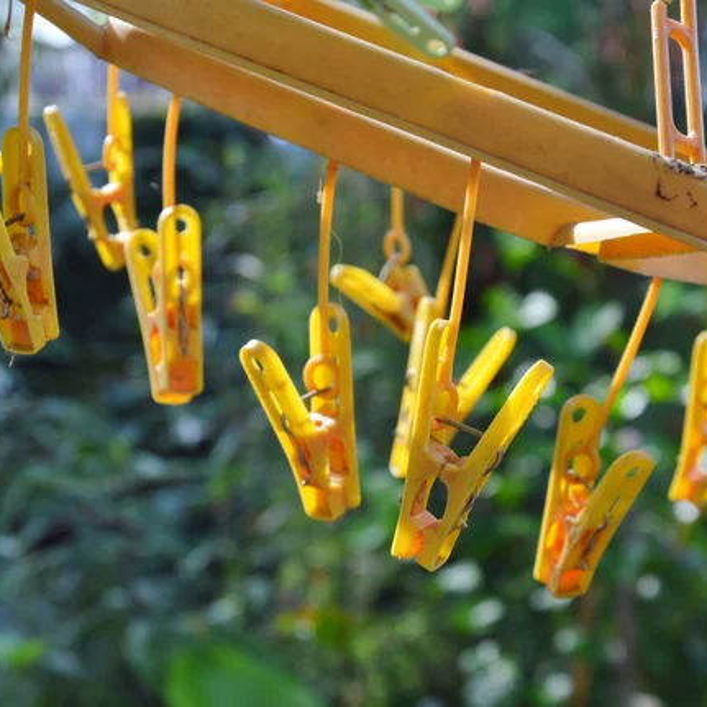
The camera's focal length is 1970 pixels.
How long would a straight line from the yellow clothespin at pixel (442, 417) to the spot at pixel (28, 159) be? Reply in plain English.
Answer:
About 0.141 m.
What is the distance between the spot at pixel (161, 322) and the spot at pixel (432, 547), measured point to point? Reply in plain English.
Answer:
The distance is about 0.132 m.
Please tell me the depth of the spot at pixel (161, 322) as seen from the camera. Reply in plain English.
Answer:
The camera is 0.627 m from the spot at pixel (161, 322).
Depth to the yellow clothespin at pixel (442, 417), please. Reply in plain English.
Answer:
Maybe 0.563 m.
